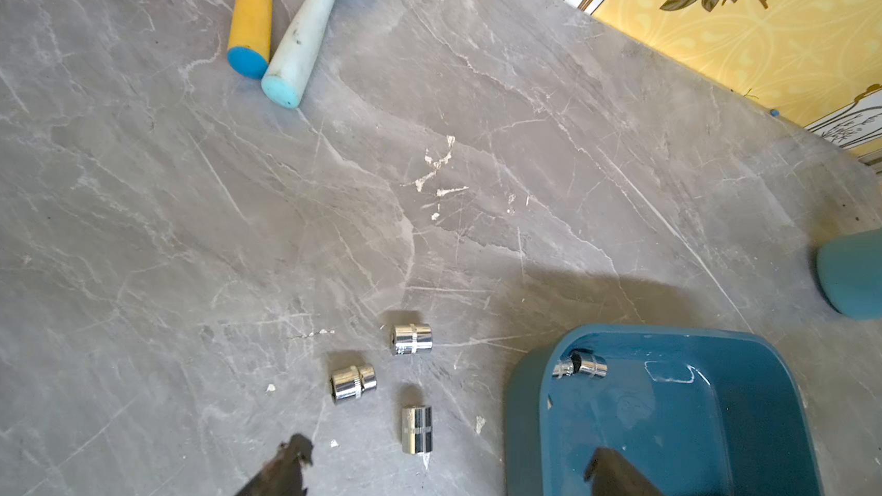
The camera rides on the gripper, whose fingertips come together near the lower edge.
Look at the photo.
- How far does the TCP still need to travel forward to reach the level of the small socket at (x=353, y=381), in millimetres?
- 95 mm
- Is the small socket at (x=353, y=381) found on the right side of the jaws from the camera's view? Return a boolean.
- false
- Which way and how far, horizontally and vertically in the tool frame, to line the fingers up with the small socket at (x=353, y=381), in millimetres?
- left: 54 mm; down: 60 mm
